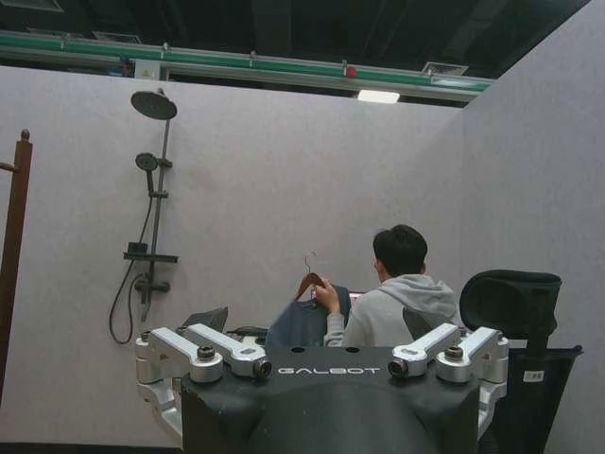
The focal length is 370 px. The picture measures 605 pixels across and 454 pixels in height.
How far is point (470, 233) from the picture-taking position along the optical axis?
2.100 meters

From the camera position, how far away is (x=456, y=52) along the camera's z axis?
14.063 ft

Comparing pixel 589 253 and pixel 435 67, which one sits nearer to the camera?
pixel 589 253

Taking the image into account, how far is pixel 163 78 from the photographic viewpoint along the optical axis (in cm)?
385.1

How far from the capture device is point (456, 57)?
4.360 m

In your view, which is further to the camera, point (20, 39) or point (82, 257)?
point (20, 39)

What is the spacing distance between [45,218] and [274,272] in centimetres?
133.0

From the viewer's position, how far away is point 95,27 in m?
4.191

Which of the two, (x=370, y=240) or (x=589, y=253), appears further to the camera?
(x=370, y=240)

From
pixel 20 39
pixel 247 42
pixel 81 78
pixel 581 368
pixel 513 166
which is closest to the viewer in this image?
pixel 581 368

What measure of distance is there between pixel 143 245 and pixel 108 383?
784mm

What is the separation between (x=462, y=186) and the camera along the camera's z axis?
2213mm

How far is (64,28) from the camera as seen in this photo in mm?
4332

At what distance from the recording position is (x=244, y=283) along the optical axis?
2.114 m

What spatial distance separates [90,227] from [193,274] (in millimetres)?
644

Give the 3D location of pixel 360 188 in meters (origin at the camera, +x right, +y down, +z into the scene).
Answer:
(0.366, -0.242, 2.203)

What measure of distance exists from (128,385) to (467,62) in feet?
16.046

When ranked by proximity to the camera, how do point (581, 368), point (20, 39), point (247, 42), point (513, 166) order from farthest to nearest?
point (247, 42), point (20, 39), point (513, 166), point (581, 368)

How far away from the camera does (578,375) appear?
1303 millimetres

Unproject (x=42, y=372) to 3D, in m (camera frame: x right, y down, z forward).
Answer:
(-1.401, 0.779, 2.004)

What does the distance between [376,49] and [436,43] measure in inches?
27.95

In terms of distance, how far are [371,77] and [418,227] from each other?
2.393 meters

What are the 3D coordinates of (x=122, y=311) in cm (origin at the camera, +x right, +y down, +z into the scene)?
(-98.4, 45.8, 205.7)
